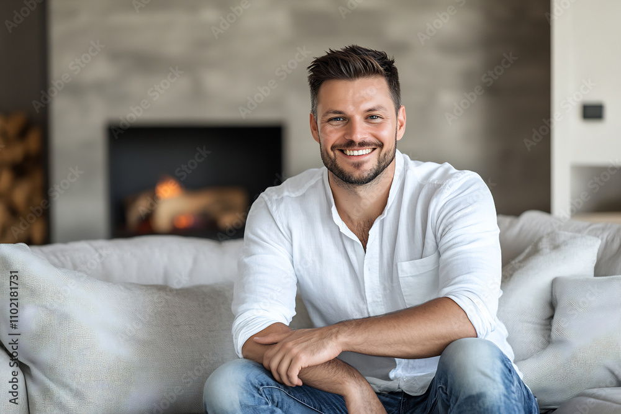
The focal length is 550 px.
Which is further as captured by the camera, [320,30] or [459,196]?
[320,30]

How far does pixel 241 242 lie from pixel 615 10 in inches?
95.7

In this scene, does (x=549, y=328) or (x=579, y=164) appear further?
(x=579, y=164)

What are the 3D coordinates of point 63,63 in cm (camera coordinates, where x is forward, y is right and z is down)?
(391, -176, -102)

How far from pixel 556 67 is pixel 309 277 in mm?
2372

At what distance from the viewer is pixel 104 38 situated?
394 centimetres

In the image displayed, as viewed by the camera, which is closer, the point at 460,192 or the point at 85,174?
the point at 460,192

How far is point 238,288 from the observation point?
136 centimetres

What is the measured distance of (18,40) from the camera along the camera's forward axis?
367 cm

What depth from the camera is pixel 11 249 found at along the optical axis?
4.12ft

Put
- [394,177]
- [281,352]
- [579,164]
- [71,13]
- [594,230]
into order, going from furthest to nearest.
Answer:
[71,13], [579,164], [594,230], [394,177], [281,352]

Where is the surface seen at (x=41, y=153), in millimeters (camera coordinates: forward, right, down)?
(3969, -1940, -385)

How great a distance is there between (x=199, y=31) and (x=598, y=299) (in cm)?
336

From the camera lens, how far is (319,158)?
13.2ft

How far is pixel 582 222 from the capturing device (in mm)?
1786

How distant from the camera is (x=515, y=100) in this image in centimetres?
411

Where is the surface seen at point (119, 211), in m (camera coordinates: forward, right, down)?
(4.12, -1.43, 0.03)

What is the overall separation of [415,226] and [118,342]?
2.52 ft

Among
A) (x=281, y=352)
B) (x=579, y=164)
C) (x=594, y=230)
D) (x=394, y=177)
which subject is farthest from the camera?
(x=579, y=164)

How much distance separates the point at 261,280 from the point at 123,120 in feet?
9.92

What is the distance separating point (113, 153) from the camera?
13.3 ft

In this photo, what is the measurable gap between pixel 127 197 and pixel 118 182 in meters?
0.13

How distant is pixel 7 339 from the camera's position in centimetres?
124
